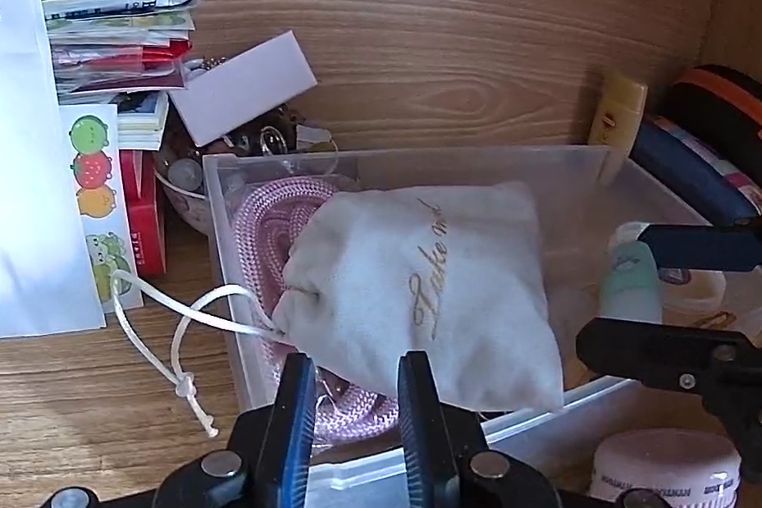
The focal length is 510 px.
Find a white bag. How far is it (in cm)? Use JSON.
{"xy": [435, 271], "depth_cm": 14.9}
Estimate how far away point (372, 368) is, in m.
0.148
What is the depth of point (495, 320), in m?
0.140
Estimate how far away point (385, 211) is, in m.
0.168
